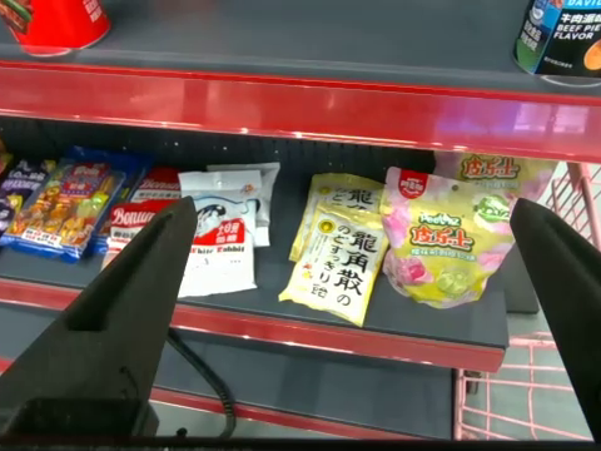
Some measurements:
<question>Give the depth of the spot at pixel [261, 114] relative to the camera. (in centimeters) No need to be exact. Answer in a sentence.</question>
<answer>The depth of the spot at pixel [261, 114] is 28 centimeters.</answer>
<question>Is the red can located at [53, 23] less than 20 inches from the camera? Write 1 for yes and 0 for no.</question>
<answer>1</answer>
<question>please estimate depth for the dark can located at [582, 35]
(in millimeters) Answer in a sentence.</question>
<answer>Seen from the camera, the dark can located at [582, 35] lies at a depth of 217 millimeters.</answer>
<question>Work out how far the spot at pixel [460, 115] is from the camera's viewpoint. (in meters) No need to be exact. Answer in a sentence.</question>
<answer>From where the picture was taken, the spot at pixel [460, 115] is about 0.26 meters away.</answer>
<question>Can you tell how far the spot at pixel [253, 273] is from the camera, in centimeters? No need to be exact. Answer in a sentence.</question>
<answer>The camera sees the spot at pixel [253, 273] at a depth of 66 centimeters.</answer>
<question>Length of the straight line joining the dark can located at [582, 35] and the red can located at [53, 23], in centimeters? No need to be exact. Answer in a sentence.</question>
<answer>The estimated distance from the red can located at [53, 23] to the dark can located at [582, 35] is 33 centimeters.</answer>
